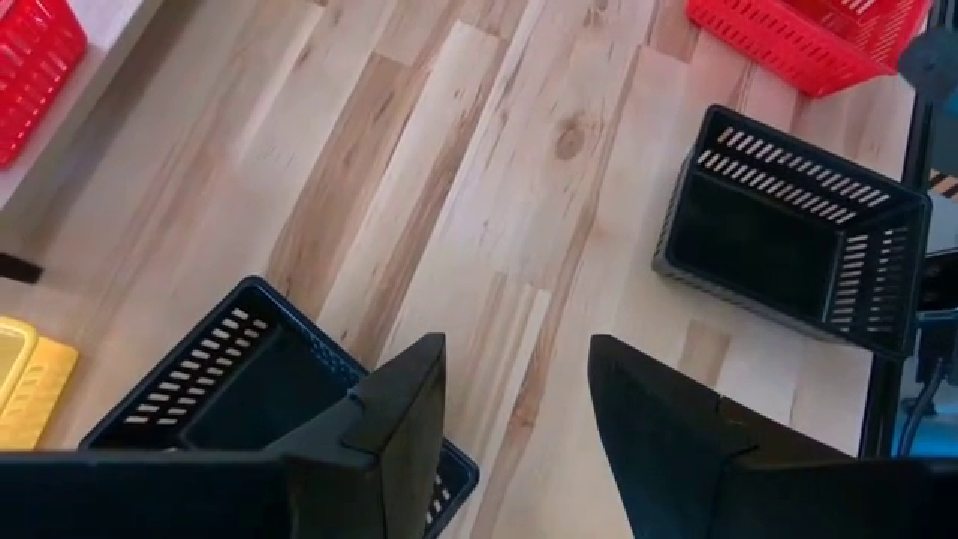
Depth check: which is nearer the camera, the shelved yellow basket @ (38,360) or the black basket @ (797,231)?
The shelved yellow basket is nearer.

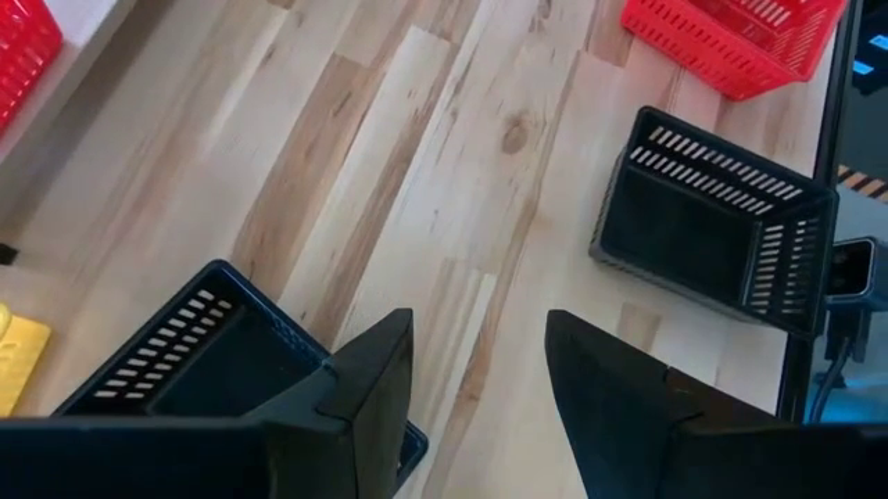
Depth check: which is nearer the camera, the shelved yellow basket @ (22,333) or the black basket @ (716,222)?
The shelved yellow basket is nearer.

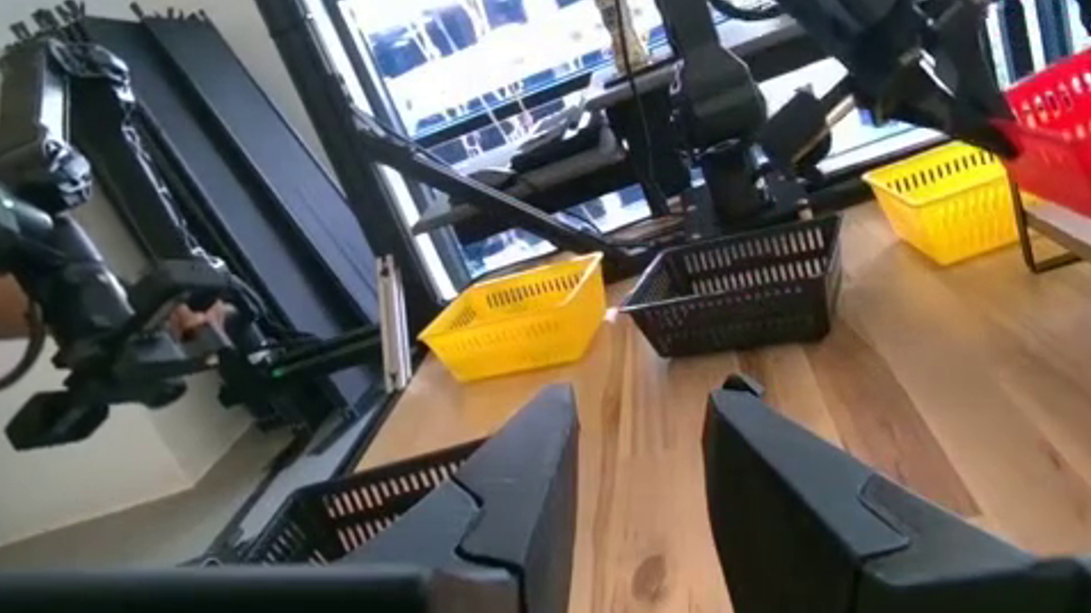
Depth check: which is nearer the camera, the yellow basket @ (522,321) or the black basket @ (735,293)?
The black basket is nearer.

